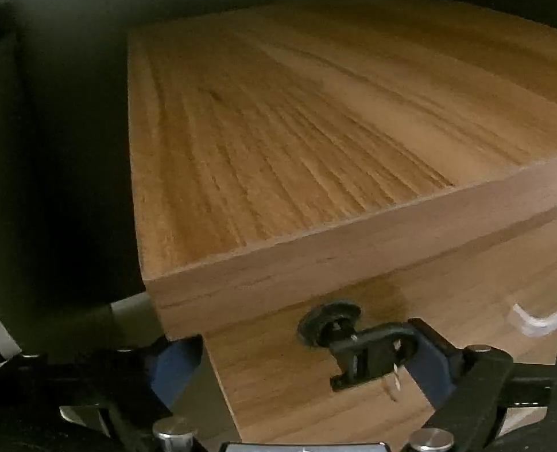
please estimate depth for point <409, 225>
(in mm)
120 millimetres
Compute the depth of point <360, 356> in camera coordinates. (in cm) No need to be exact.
13 centimetres
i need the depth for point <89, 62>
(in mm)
599 millimetres
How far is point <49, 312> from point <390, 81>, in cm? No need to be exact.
35 centimetres
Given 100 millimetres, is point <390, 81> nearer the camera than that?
no
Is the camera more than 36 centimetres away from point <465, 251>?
no
